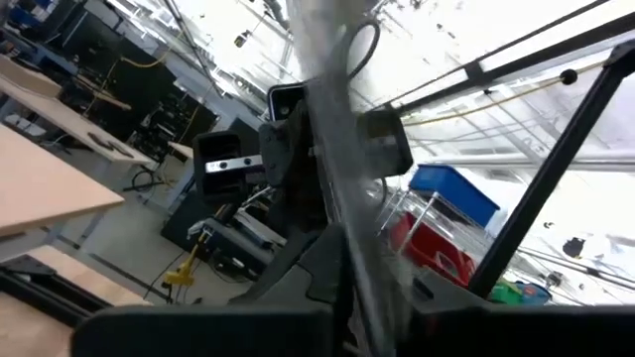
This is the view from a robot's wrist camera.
Operator: the depth at pixel 0,249? I need it in feet. Answer in a sentence.
Robot: It's 1.8 feet away.
Operator: I need the actual distance from pixel 0,249 to pixel 150,40, not the on-screen one. I need it in feet. Answer in a sentence.
Robot: I'd say 15.1 feet.
Operator: From the camera, how far is pixel 150,40? I need it in feet. Answer in a sentence.
Robot: It's roughly 14.1 feet from the lens.
Operator: Estimate depth: pixel 404,36. I need it in feet. Tell me briefly.
Robot: Approximately 10.2 feet.
Operator: What's the spatial distance between pixel 404,36 and pixel 23,249? I need it in feet. Tell me briefly.
Robot: About 10.6 feet.
Operator: For this image, determine the depth of pixel 23,249. I need it in feet. Tell me briefly.
Robot: 1.9 feet or so.
